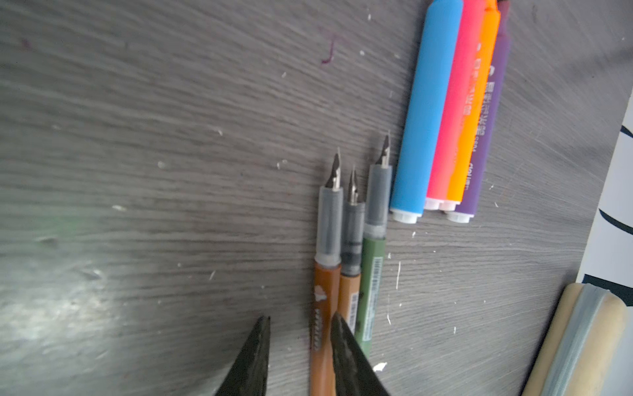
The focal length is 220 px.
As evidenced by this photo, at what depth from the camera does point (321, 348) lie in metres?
0.102

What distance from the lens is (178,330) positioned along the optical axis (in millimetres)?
82

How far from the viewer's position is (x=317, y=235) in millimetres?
102

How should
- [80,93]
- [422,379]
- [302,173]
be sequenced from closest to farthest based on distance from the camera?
[80,93], [302,173], [422,379]

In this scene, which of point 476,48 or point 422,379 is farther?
point 422,379

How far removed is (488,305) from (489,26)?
7.95 inches

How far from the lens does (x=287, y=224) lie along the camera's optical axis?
0.095m

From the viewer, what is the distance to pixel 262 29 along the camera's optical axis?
0.078m

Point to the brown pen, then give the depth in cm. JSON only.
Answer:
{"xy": [325, 291], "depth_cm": 9.8}

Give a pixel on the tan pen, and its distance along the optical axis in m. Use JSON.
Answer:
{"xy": [348, 294], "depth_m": 0.101}

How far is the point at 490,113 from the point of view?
0.126 meters

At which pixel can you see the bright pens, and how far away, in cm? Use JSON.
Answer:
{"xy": [445, 113], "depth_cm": 10.9}

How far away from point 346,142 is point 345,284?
61 millimetres

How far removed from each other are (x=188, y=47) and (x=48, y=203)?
0.189 ft

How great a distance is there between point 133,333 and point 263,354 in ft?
0.146

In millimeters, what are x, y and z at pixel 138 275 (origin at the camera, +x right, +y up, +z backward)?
(-54, -23, -73)

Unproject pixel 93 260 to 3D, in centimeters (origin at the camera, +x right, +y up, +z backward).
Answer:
(-6.4, -1.7, -6.7)

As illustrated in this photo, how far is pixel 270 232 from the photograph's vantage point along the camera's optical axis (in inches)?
3.62

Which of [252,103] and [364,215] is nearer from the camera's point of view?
[252,103]

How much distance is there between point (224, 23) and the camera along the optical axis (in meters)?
0.073
